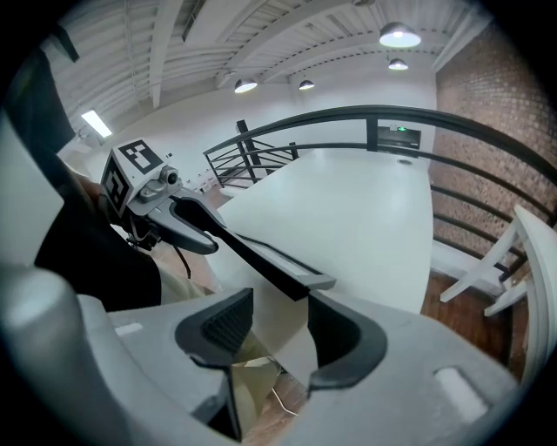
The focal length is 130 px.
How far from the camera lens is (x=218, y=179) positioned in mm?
2664

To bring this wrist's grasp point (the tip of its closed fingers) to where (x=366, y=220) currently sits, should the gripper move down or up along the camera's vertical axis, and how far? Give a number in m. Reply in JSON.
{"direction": "up", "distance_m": 0.058}

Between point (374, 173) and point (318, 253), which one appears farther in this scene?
point (374, 173)

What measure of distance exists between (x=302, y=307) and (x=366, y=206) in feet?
0.836

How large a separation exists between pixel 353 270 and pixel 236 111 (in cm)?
487.9

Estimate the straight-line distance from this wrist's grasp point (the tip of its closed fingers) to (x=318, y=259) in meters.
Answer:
0.127

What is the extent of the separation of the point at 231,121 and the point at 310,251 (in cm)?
461.2

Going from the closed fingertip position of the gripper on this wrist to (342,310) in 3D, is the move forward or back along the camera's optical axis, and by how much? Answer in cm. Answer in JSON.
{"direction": "back", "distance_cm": 5.0}

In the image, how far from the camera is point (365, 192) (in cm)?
30.6

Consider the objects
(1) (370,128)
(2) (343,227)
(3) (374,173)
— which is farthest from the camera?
(1) (370,128)

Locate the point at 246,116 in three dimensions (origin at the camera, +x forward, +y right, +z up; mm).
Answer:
(3468, -1064, 3455)

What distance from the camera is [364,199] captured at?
28.9 centimetres

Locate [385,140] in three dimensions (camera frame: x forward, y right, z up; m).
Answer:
(3.871, 4.268, 3.321)

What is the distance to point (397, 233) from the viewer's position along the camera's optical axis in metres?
0.197

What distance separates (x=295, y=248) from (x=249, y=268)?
95 millimetres

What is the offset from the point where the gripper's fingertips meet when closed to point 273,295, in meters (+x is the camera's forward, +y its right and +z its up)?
(0.081, -0.002, -0.059)

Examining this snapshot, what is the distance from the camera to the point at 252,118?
363.5cm

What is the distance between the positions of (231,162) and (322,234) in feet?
11.326

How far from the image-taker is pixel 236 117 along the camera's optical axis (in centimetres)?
328.9

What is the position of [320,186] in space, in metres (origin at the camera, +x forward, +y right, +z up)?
(0.388, 0.127, 0.113)

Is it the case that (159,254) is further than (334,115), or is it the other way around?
(159,254)

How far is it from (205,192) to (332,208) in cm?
396.0

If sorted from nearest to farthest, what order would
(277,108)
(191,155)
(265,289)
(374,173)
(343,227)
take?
(265,289) → (343,227) → (374,173) → (191,155) → (277,108)

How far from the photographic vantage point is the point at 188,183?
3.080 meters

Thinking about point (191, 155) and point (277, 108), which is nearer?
point (191, 155)

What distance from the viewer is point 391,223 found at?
0.216 meters

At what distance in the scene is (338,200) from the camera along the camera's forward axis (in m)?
0.314
